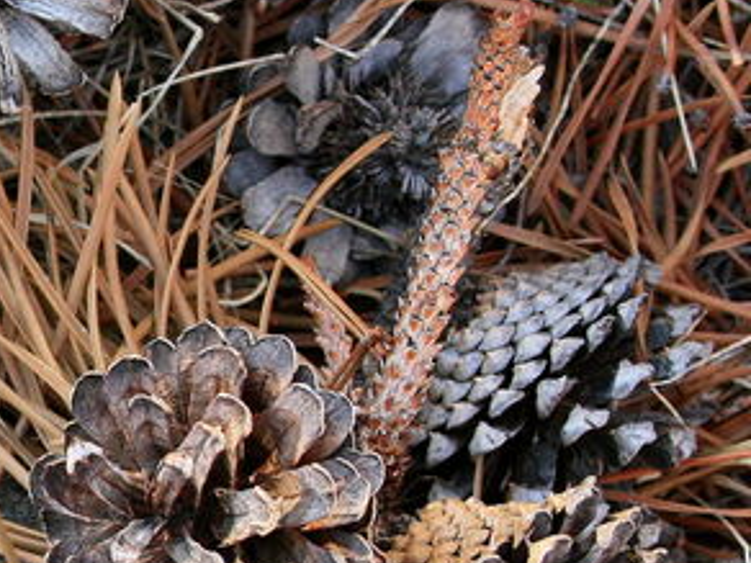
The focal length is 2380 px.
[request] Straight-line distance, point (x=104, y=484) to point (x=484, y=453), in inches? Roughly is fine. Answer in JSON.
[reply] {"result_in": 3}
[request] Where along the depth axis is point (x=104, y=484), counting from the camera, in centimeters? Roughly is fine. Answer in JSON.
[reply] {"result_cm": 31}
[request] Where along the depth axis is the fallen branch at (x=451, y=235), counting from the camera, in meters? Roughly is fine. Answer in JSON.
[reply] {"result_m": 0.35}
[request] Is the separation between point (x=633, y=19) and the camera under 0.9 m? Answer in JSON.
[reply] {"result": true}
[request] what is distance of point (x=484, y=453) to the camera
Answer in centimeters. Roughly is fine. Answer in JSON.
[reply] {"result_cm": 35}
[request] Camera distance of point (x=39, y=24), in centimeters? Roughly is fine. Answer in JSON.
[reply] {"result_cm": 36}
